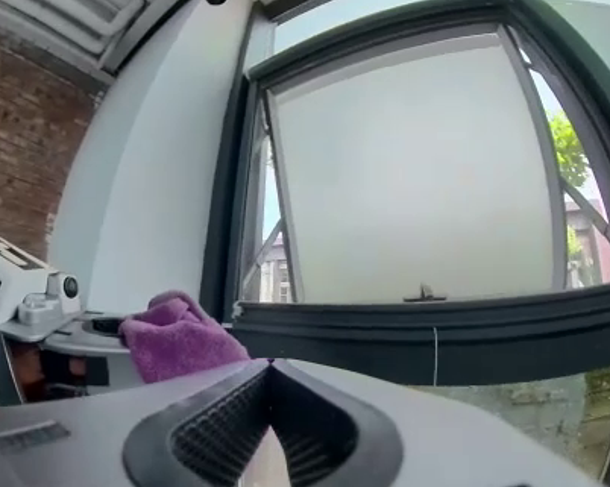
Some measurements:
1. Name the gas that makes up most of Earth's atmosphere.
Nitrogen
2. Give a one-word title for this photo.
Window
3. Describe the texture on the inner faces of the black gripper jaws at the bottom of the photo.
The inner faces are covered in a fine grid of small raised bumps.
4. Find the distance between the surface at (246, 113) and the point at (422, 295). Measure in mm. Reply in plain English.
Between the surface at (246, 113) and the point at (422, 295), the distance is 704 mm.
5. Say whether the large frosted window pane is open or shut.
Tilted open
